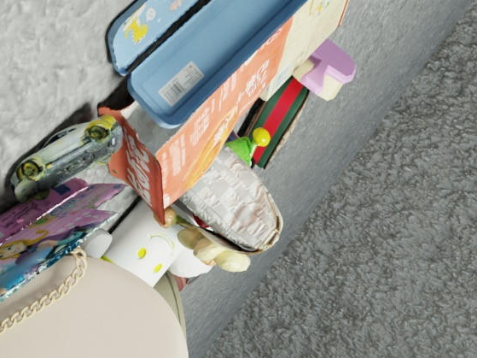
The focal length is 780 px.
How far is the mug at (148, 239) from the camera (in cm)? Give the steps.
Opposite edges: (116, 226), (172, 263)
True span ≈ 8.3 cm
Span in pixels = √((172 − 116)² + (263 − 226)²) = 67 px
Distance = focal length × true span ÷ span in pixels = 780 × 8.3 ÷ 67 = 96.6 cm
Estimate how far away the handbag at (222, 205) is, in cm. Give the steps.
Opposite edges: (203, 173), (279, 238)
True span ≈ 11.4 cm
Span in pixels = √((279 − 203)² + (238 − 173)²) = 100 px
Distance = focal length × true span ÷ span in pixels = 780 × 11.4 ÷ 100 = 88.9 cm
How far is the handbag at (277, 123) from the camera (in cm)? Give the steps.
Opposite edges: (302, 84), (253, 164)
True span ≈ 14.2 cm
Span in pixels = √((302 − 253)² + (164 − 84)²) = 94 px
Distance = focal length × true span ÷ span in pixels = 780 × 14.2 ÷ 94 = 117.8 cm
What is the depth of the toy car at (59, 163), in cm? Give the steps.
Opposite edges: (10, 183), (121, 129)
True span ≈ 10.3 cm
Span in pixels = √((121 − 10)² + (183 − 129)²) = 123 px
Distance = focal length × true span ÷ span in pixels = 780 × 10.3 ÷ 123 = 65.3 cm
